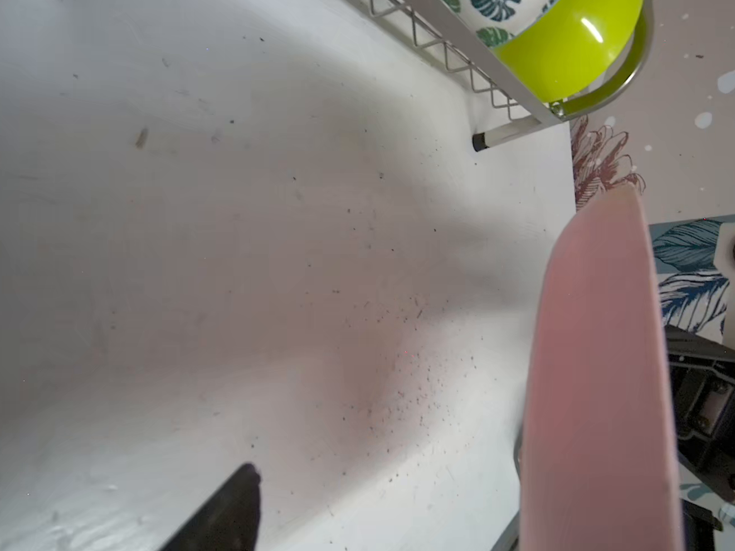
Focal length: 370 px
**Question:** Could you estimate how far the surface at (166, 481) is from the camera, in inches?
**Answer:** About 6.0 in from the camera.

**Question:** How far away from the viewer does the surface at (638, 172) sit, in inches?
**Answer:** Looks like 24.5 in.

**Question:** How far is the surface at (307, 502) from the surface at (330, 196), in inches?
**Answer:** That's roughly 5.9 in.

